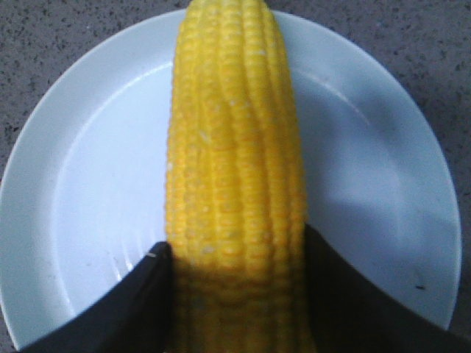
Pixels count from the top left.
> If the plate at (82, 204) were shoved to the right across the picture, would it head toward the edge or the middle? Return JSON.
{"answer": "the middle"}
> Suppose the robot wants the plate at (82, 204) dead centre in its view. Should it rotate the camera right or left? Return JSON.
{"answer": "left"}
